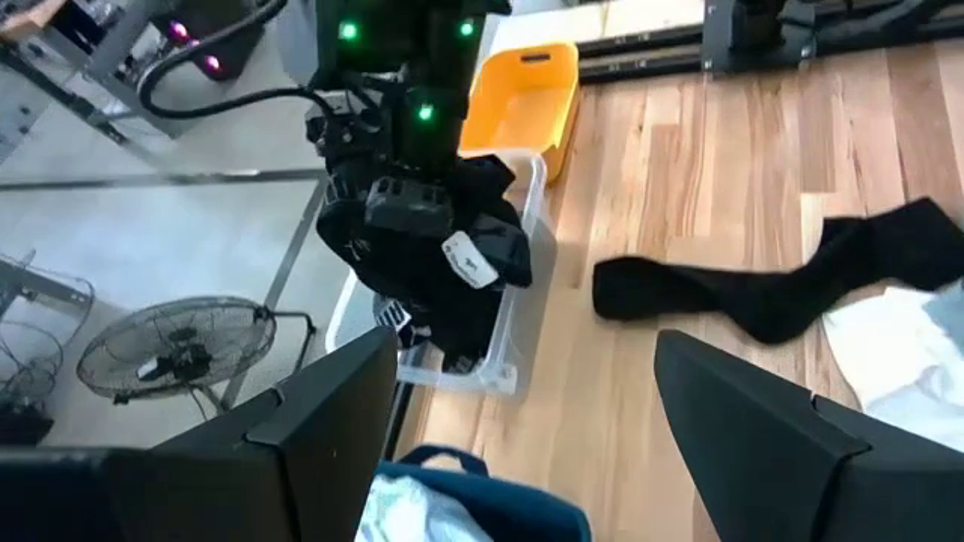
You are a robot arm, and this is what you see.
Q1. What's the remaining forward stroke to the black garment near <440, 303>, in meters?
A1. It's 0.312 m.

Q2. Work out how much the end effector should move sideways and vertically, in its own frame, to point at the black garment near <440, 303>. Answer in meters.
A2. Go 0.052 m to the left and 0.120 m down.

